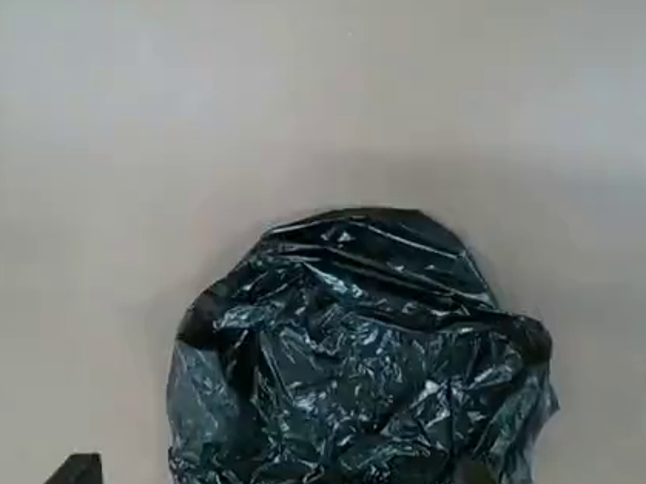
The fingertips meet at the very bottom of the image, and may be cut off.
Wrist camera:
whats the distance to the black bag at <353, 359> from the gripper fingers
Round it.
38 centimeters
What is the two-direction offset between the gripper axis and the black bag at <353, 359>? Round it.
4 centimeters to the right and 8 centimeters down
